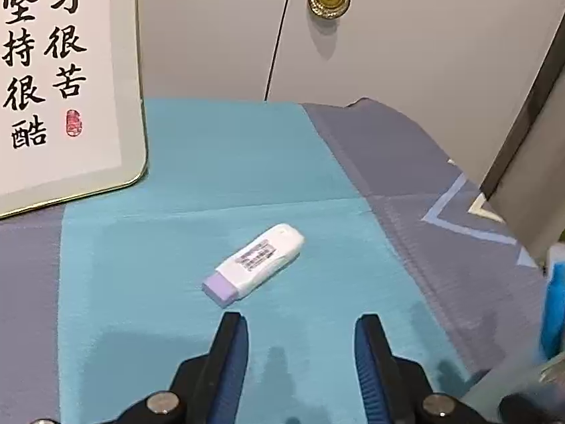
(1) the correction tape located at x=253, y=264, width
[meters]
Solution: 0.03 meters
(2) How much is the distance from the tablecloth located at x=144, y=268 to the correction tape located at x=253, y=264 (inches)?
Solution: 3 inches
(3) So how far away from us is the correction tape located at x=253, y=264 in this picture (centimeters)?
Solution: 26 centimeters
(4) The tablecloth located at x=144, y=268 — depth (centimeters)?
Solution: 26 centimeters
